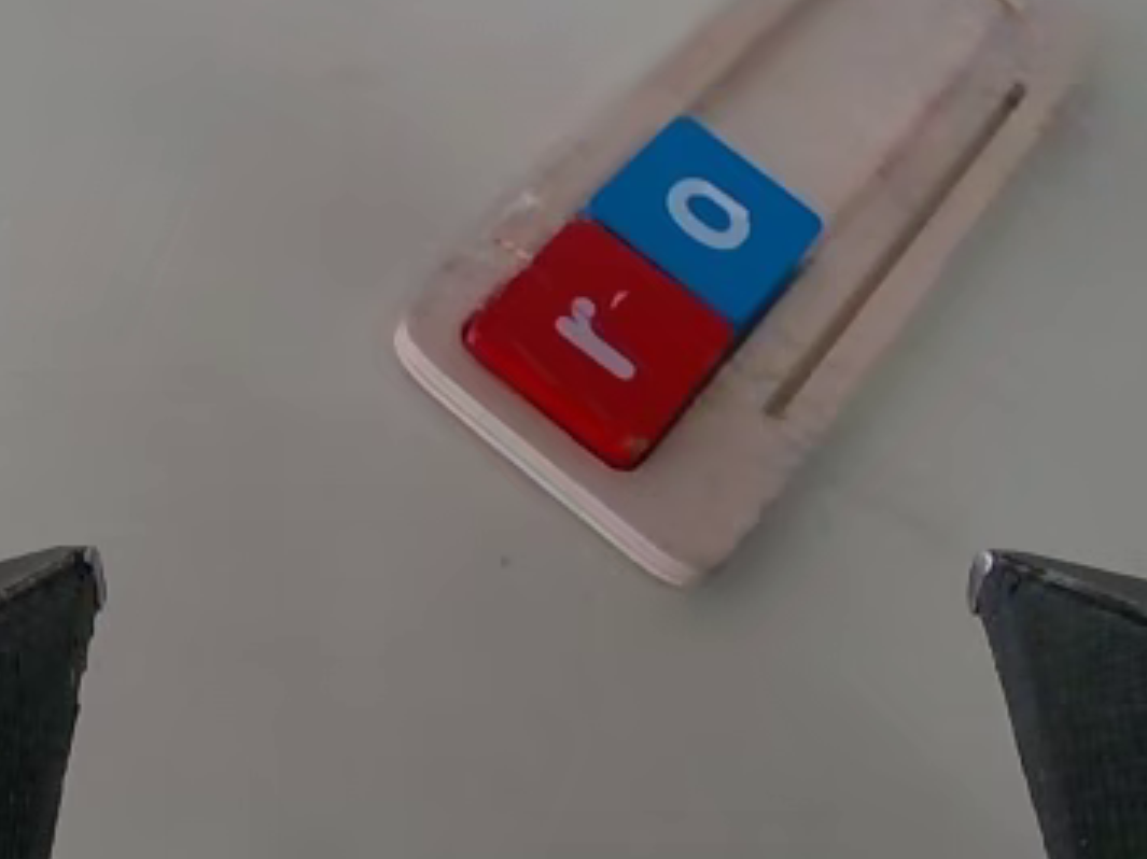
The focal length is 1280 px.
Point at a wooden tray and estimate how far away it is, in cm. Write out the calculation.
Location: (880, 69)
Endpoints: (620, 101), (900, 326)
Apparent size = √((900 - 620)² + (326 - 101)²) = 359 px
Actual size ≈ 5.8 cm
Depth = focal length × actual size / apparent size = 1280 × 5.8 / 359 = 20.7 cm
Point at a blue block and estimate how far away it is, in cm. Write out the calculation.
Location: (686, 205)
Endpoints: (631, 159), (788, 279)
Apparent size = √((788 - 631)² + (279 - 159)²) = 198 px
Actual size ≈ 3.1 cm
Depth = focal length × actual size / apparent size = 1280 × 3.1 / 198 = 20.0 cm
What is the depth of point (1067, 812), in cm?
8.9
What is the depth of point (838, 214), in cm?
21.0
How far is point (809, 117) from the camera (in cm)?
21.8
